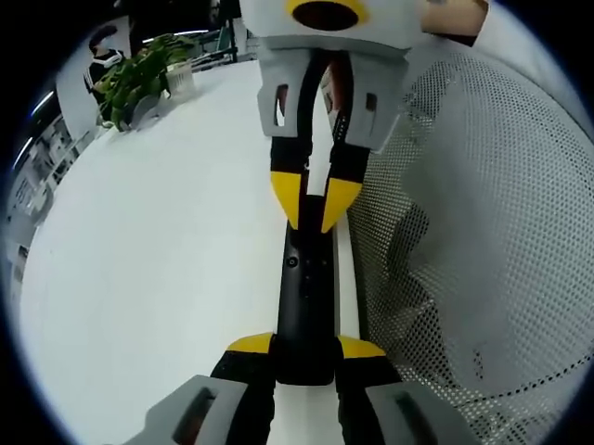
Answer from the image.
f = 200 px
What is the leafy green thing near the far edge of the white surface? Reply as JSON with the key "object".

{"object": "potted plant"}

Estimate the true distance between the point at x=304, y=106 and the point at x=192, y=259.

6.1 inches

i need the depth for the white table at x=158, y=260

6.1 inches

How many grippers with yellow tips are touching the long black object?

There are two grippers touching it.

Estimate, in the real 3D scene, the distance from the spot at x=293, y=262 to the slim black remote control at x=306, y=297.

1.1 inches

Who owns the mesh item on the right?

Can't tell from the photo.

